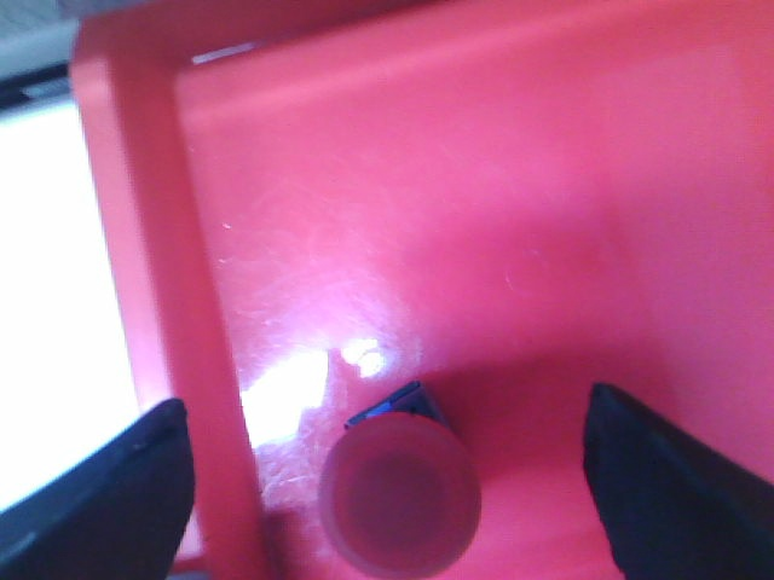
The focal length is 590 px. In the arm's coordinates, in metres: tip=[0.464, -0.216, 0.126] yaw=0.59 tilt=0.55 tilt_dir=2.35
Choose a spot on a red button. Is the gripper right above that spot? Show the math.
Red button: pixel (400, 497)
Spot straight below the gripper: (404, 430)
Gap right in the image ~ -0.001 m
Gap up in the image ~ -0.015 m
Image right, in the arm's axes = (cos(yaw), sin(yaw)) = (cos(0.59), sin(0.59)) = (0.831, 0.556)
Image up, in the arm's axes = (-sin(yaw), cos(yaw)) = (-0.556, 0.831)
Move = gap right * image right + gap up * image up = -0.001 * (0.831, 0.556) + (-0.015) * (-0.556, 0.831) = (0.008, -0.013) m
New position = tip + move = (0.464, -0.216) + (0.008, -0.013) = (0.472, -0.229) m
Length of the move = sqrt(0.008**2 + (-0.013)**2) = 0.015 m
Lined up (within 0.02 m)? 0.015 < 0.02, so yes
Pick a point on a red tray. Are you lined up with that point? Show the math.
Red tray: pixel (484, 219)
Spot straight below the gripper: (404, 430)
Gap right in the image ~ 0.025 m
Gap up in the image ~ 0.068 m
Image right, in the arm's axes = (cos(yaw), sin(yaw)) = (cos(0.59), sin(0.59)) = (0.831, 0.556)
Image up, in the arm's axes = (-sin(yaw), cos(yaw)) = (-0.556, 0.831)
Move = gap right * image right + gap up * image up = 0.025 * (0.831, 0.556) + 0.068 * (-0.556, 0.831) = (-0.017, 0.070) m
New position = tip + move = (0.464, -0.216) + (-0.017, 0.070) = (0.447, -0.146) m
Length of the move = sqrt((-0.017)**2 + 0.070**2) = 0.072 m
Lined up (within 0.02 m)? 0.072 >= 0.02, so no
